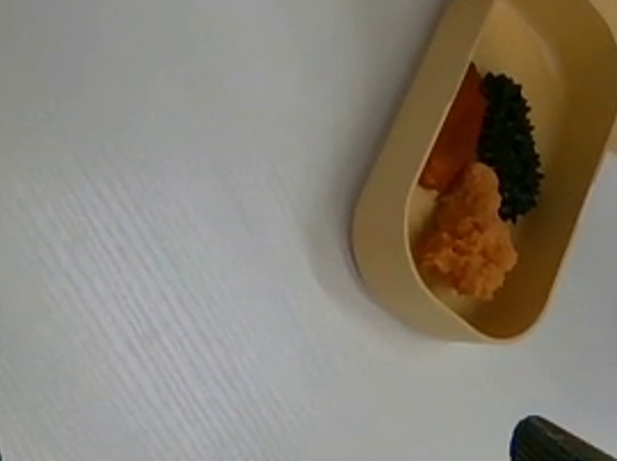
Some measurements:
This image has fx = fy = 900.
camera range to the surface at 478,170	44.2 centimetres
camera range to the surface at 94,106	35.2 centimetres
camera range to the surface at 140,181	36.0 centimetres
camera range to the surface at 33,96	33.8 centimetres
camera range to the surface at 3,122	33.0 centimetres
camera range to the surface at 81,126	34.8 centimetres
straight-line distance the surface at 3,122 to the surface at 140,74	6.2 centimetres
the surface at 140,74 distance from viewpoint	36.6 centimetres
